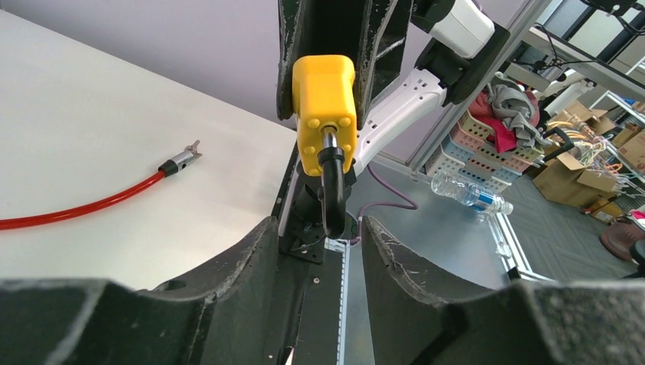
If I'm looking through this camera, how far away is point (x=560, y=185)? -> 3.02 m
Is point (x=589, y=214) nearer the camera than point (x=96, y=112), or is it the reverse? -> point (x=96, y=112)
What distance separates point (x=339, y=33) from the camera? -> 0.19 m
If you measured straight from point (x=98, y=45) to point (x=597, y=263) with a ruler, what would you get? -> 3.41 m
need distance point (x=596, y=36) to point (x=560, y=185) -> 2.51 m
